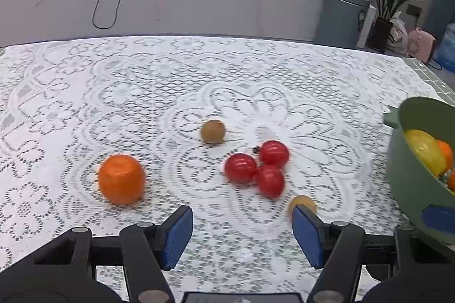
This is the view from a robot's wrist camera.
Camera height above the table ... 22cm.
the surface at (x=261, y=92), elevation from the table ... 0cm.
